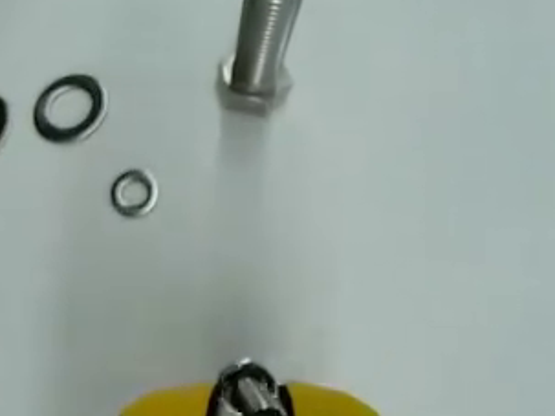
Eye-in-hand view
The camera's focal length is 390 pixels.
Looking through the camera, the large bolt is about 12.4 cm away.
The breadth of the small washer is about 2.0 cm.
